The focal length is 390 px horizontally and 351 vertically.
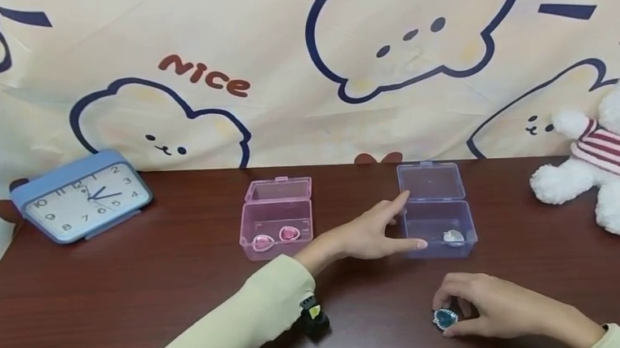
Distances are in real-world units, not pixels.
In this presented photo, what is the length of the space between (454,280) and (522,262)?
138mm

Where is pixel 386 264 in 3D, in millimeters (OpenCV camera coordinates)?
(109, 145, 543)

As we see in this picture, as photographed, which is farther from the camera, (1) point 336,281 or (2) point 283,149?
(2) point 283,149

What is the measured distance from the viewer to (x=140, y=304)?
1.710ft

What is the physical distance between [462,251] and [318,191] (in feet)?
0.888

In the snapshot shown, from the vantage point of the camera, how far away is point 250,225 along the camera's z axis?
0.599 meters

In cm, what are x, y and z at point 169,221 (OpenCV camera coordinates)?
(-21.5, 8.3, 63.6)

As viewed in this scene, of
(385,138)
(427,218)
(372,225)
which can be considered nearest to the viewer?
(372,225)

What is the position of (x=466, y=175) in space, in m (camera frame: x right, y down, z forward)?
(0.280, 0.002, 0.672)

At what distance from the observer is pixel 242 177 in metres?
0.703

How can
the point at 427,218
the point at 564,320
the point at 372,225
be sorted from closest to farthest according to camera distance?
1. the point at 564,320
2. the point at 372,225
3. the point at 427,218

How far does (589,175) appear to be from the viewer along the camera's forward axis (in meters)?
0.582

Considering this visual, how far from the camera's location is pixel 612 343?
1.080 ft

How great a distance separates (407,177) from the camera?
607 mm

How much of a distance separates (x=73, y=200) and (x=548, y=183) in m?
0.698

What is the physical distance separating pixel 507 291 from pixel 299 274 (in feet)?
0.779

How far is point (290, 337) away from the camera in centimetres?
47.3

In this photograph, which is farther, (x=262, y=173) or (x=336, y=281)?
(x=262, y=173)

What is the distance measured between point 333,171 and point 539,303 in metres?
0.413

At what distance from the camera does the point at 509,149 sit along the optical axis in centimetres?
68.0

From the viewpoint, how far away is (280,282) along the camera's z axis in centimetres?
41.2

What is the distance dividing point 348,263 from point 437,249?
0.133 meters
